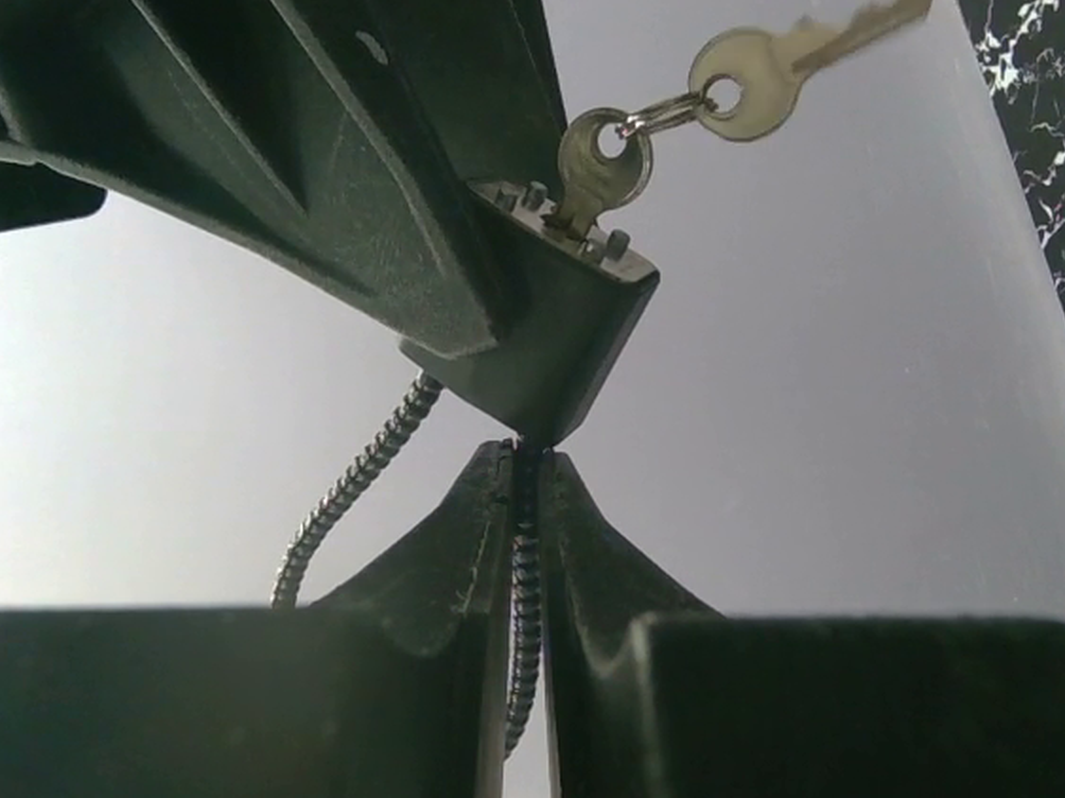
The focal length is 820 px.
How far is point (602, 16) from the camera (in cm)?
78.3
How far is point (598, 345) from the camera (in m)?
0.13
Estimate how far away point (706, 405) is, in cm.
69.5
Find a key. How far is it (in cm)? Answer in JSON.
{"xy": [604, 180], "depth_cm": 14.0}
